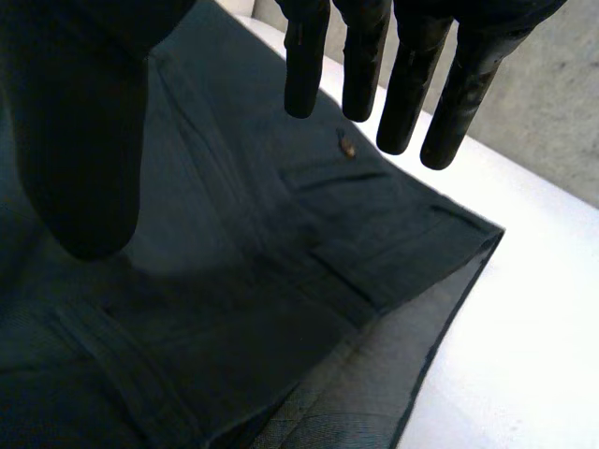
For this image, is the surface at (x=575, y=381) less than 34 cm away from the camera? (Y/N)
Y.
I want to know how far the surface at (x=563, y=147) is from the camera. Use centimeters. Digits only.
56.8
For this image, determine the depth of the surface at (x=507, y=199). Use centimeters. Digits only.
45.7
What's the length of the vector from the surface at (x=507, y=199) to the surface at (x=575, y=381) in centimeters? Digits only.
27.8
How far away from the viewer does the surface at (x=558, y=75) sit in centimeters? Digits only.
55.0
Given the surface at (x=565, y=94) and the surface at (x=550, y=410), return the one farther from the camera.
surface at (x=565, y=94)
